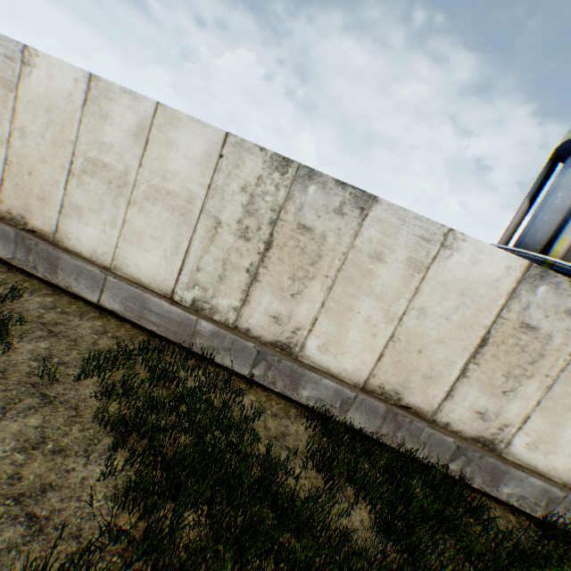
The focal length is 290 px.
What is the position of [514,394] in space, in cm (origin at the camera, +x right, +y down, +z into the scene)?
(362, 173, 452)

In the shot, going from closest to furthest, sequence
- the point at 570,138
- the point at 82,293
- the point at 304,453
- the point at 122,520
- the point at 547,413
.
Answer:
the point at 122,520 < the point at 304,453 < the point at 547,413 < the point at 82,293 < the point at 570,138

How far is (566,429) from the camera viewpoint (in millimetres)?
4496

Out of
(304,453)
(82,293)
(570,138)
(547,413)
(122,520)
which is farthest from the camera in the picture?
(570,138)

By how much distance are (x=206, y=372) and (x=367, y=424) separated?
2897 mm

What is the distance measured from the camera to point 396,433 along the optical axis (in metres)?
4.88

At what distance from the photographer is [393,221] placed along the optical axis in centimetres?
431

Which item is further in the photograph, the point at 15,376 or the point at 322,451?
the point at 322,451

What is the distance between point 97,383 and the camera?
12.6 feet

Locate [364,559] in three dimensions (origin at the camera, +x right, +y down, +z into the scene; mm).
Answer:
(762, 2646, 2754)

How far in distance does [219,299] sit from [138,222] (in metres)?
1.90

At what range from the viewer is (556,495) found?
4.68m

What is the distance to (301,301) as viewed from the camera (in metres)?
4.74

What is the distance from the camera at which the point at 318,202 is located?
4414 millimetres

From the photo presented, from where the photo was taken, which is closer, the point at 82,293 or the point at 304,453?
the point at 304,453

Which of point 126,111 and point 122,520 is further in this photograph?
point 126,111

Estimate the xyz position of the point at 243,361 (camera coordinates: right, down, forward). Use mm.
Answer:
(-750, 1350, 5051)

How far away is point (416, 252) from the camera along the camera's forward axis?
434cm

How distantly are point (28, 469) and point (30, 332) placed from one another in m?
2.32

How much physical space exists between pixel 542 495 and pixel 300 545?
15.5ft

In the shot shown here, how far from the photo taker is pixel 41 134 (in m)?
4.86

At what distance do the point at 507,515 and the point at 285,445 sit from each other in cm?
403

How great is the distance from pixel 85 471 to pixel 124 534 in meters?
0.82
